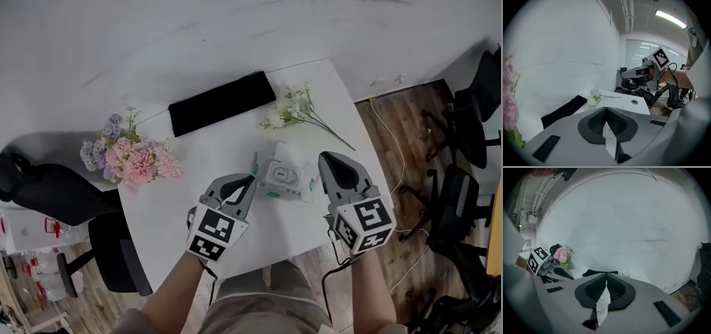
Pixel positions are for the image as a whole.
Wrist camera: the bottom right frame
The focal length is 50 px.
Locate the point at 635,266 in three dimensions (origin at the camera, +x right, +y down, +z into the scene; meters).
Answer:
(0.266, 0.156, 0.413)

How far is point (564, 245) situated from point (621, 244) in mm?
741

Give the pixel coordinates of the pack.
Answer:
(602, 305)

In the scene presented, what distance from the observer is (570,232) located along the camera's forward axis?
0.503 metres

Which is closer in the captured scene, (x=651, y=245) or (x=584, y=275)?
(x=651, y=245)

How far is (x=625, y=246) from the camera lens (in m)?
0.405

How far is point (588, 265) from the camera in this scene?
0.521 metres

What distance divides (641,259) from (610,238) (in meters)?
0.337

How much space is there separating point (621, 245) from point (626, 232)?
12.1 cm

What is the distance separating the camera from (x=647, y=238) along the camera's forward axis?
351 mm

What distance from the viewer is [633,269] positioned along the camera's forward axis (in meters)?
0.421

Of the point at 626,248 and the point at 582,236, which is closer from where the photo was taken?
the point at 626,248

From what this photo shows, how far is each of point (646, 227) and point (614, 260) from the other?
423 mm

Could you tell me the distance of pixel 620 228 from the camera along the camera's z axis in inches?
15.33

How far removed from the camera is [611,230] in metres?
0.408

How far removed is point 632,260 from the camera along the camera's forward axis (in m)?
0.412

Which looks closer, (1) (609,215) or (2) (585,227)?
(1) (609,215)

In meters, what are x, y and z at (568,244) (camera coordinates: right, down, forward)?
(-0.500, -0.076, 0.538)
